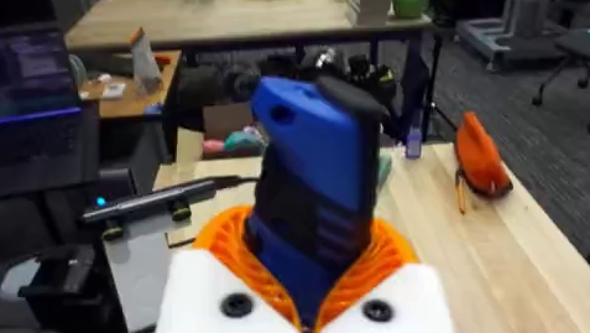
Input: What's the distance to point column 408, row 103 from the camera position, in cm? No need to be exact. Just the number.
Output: 246
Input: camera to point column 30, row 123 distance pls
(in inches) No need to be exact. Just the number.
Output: 44
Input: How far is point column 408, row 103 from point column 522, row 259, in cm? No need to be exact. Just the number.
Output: 179
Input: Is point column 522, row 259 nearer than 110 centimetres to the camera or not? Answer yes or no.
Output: yes
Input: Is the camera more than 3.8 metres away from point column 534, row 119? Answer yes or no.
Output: no
